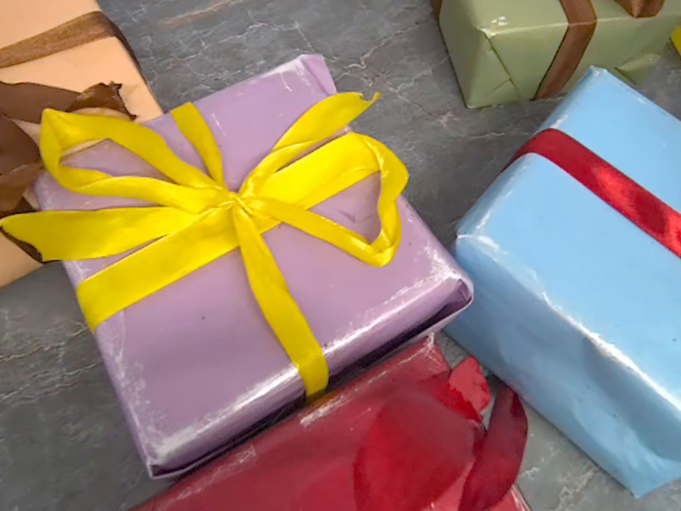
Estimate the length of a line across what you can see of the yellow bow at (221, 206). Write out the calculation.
True size ≈ 14.7 cm
Opposite edges: (41, 149), (390, 261)
Size in the image = √((390 - 41)² + (261 - 149)²) = 367 px
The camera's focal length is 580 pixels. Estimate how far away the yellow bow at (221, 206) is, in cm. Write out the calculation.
Depth = focal length · true size / size in the image = 580 · 14.7 / 367 = 23.2 cm
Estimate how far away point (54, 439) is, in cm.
26.9
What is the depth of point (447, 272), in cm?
23.7
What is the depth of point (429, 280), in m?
0.234
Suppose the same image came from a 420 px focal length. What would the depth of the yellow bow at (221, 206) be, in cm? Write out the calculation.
Depth = focal length · true size / size in the image = 420 · 14.7 / 367 = 16.8 cm
